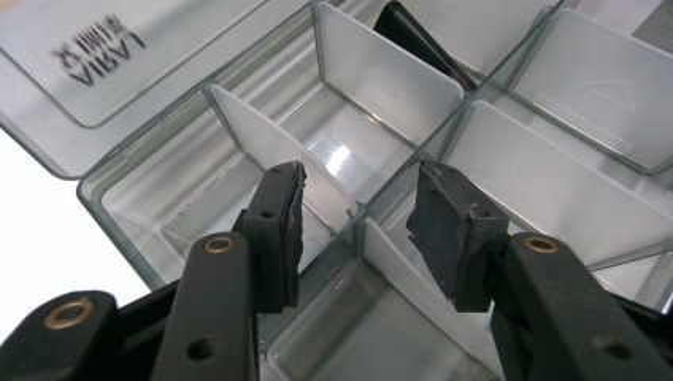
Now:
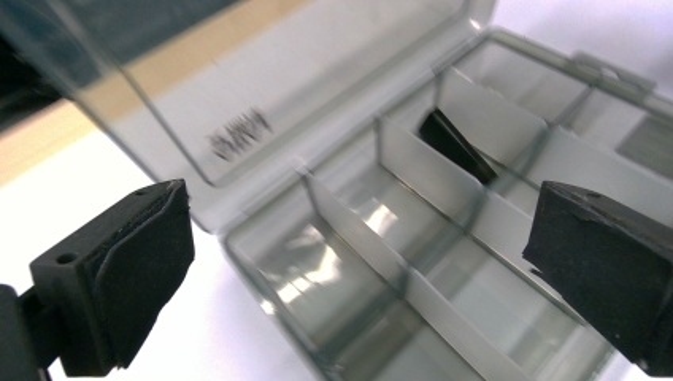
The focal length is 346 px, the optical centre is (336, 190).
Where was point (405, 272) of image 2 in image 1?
[358, 221]
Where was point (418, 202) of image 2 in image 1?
[376, 129]
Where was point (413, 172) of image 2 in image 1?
[368, 86]
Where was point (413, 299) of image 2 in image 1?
[371, 256]
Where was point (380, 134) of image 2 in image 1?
[319, 31]
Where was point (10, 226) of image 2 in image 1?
out of view
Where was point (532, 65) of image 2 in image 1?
out of view
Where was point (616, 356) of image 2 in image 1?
hidden
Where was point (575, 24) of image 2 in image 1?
out of view
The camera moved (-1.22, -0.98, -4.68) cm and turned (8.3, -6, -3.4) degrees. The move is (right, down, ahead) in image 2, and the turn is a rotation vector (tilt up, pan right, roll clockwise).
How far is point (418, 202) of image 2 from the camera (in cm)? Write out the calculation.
In image 1: (376, 129)
Lens distortion: small
Without the rotation = (376, 129) rotated by (-8.3, 6, 3.4) degrees = (415, 183)
Disparity in y = 183 - 202 = -19 px
Pixels from centre = 183 - 190 = -7 px
Depth = (focal length * move down - pixels from centre * move ahead) / disparity = (346 * (-0.98) - (-7) * (-4.68)) / (-19) = (-339.08 - 32.76) / (-19) = -371.84 / (-19) = 19.6 cm
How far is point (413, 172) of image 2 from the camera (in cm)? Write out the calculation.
In image 1: (368, 86)
Lens distortion: small
Without the rotation = (368, 86) rotated by (-8.3, 6, 3.4) degrees = (408, 141)
Disparity in y = 141 - 172 = -31 px
Pixels from centre = 141 - 190 = -49 px
Depth = (focal length * move down - pixels from centre * move ahead) / disparity = (346 * (-0.98) - (-49) * (-4.68)) / (-31) = (-339.08 - 229.32) / (-31) = -568.4 / (-31) = 18.3 cm
